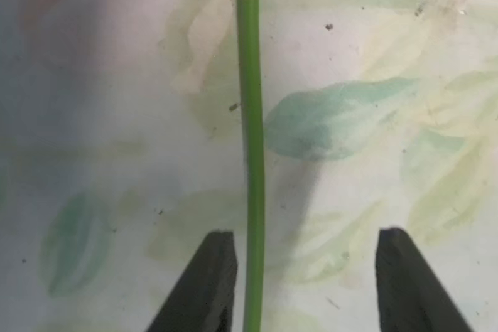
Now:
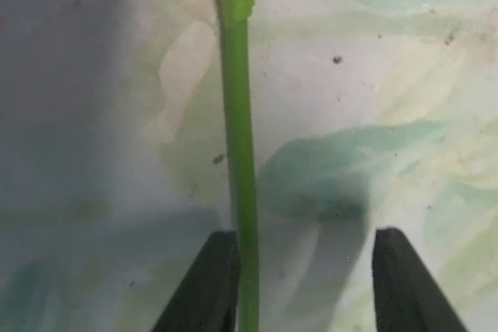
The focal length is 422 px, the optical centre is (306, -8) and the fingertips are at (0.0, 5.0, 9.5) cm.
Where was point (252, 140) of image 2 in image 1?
[261, 91]
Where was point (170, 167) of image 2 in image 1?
[195, 113]
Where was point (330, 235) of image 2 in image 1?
[323, 172]
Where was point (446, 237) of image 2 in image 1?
[419, 176]
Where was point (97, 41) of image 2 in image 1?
[140, 9]
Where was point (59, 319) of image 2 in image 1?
[100, 242]
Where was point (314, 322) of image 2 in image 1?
[310, 249]
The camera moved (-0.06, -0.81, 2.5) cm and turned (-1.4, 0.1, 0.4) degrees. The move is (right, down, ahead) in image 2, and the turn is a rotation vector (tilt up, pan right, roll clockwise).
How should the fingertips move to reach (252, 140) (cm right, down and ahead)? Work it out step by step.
Same point in image 1: (261, 91)
Lens distortion: small
With the camera's turn undone = (261, 91) rotated by (1.4, -0.1, -0.4) degrees = (261, 81)
Parallax in y = 81 − 140 = -59 px
Pixels from centre = 81 − (-8) = 89 px
Depth = (focal length × move down − pixels from centre × move ahead) / parallax = (422 × (-0.81) − 89 × 2.5) / (-59) = (-341.82 − 222.5) / (-59) = -564.32 / (-59) = 9.6 cm
Right of the camera ≈ -1.2 cm
Down from the camera ≈ 3.1 cm
Offset = (right, down, depth) − fingertips = (-1.2, 3.1, 9.6) − (0.0, 5.0, 9.5) = (-1.2, -1.9, 0.1) cm
Between the fingers? maybe
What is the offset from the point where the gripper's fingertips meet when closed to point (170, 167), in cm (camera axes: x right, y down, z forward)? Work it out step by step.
Same point in image 1: (195, 113)
Lens distortion: small
With the camera's turn undone = (195, 113) rotated by (1.4, -0.1, -0.4) degrees = (196, 103)
Parallax in y = 103 − 167 = -64 px
Pixels from centre = 103 − (-8) = 111 px
Depth = (focal length × move down − pixels from centre × move ahead) / parallax = (422 × (-0.81) − 111 × 2.5) / (-64) = (-341.82 − 277.5) / (-64) = -619.32 / (-64) = 9.7 cm
Right of the camera ≈ -3.1 cm
Down from the camera ≈ 3.7 cm
Offset = (right, down, depth) − fingertips = (-3.1, 3.7, 9.7) − (0.0, 5.0, 9.5) = (-3.1, -1.3, 0.2) cm
Between the fingers? maybe
